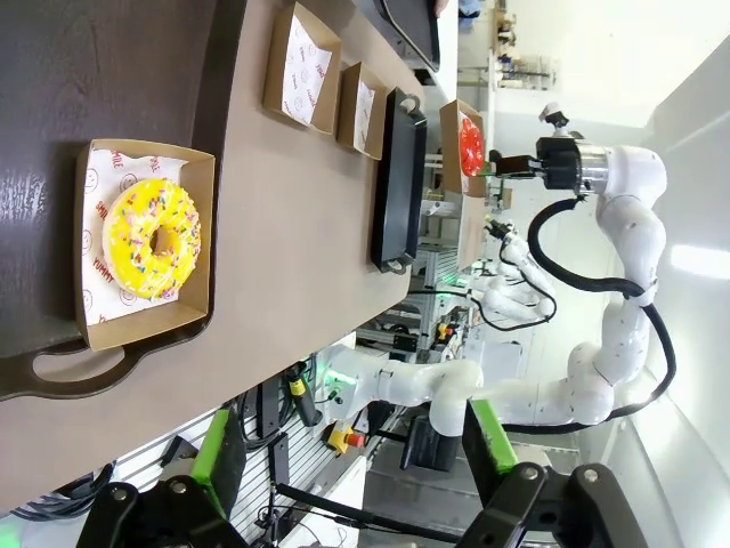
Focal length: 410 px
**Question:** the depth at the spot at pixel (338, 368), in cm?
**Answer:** 103.7 cm from the camera.

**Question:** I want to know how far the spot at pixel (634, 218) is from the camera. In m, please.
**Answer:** It's about 0.564 m away.

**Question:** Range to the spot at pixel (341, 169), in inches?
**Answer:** Maybe 25.8 in.

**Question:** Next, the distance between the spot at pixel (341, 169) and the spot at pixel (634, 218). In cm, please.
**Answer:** It's about 48.9 cm.

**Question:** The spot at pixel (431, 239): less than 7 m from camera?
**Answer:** yep

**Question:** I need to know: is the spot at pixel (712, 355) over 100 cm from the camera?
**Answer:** yep

